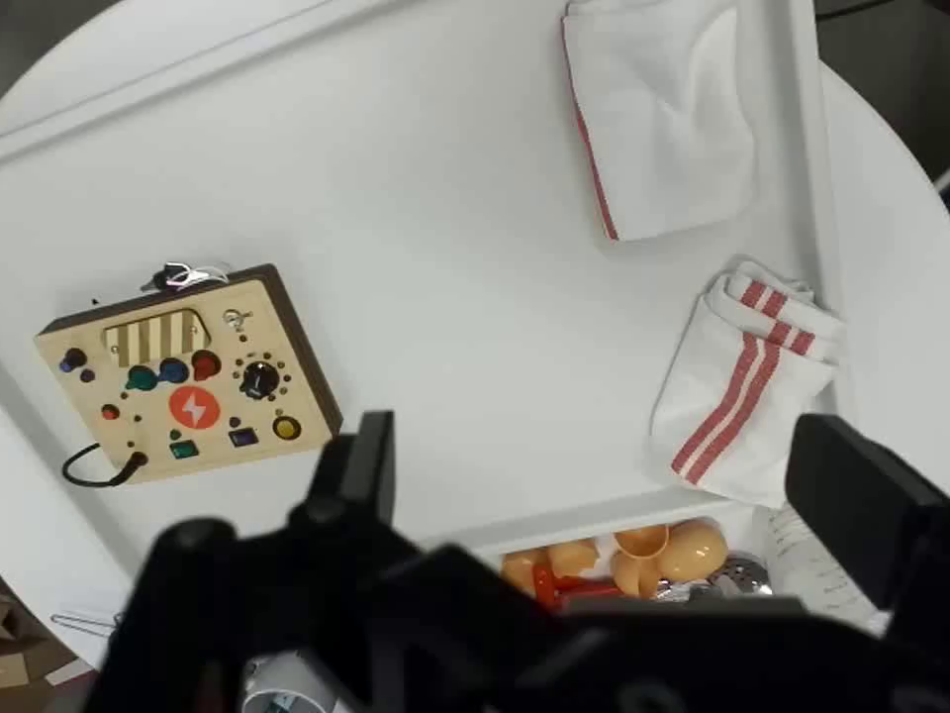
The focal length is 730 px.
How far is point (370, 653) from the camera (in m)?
0.101
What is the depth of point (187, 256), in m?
0.535
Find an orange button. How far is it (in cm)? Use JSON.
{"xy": [194, 404], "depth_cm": 56.4}
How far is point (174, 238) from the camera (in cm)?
52.9
